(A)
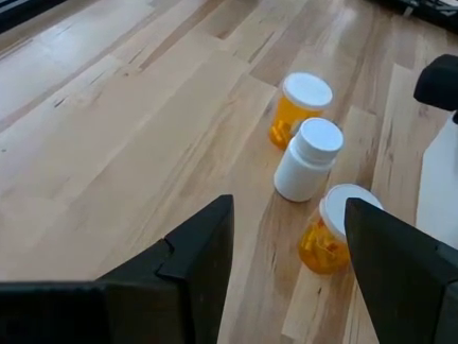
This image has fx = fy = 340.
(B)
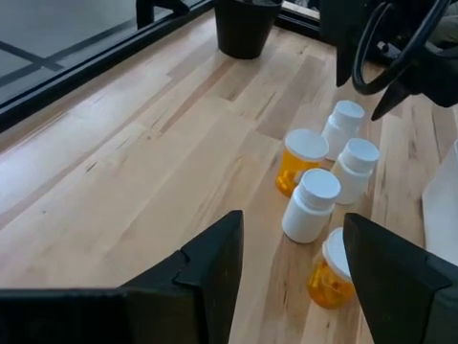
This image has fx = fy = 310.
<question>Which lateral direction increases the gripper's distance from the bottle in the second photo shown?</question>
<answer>left</answer>
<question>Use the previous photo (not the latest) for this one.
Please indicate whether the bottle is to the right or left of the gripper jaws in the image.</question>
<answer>right</answer>
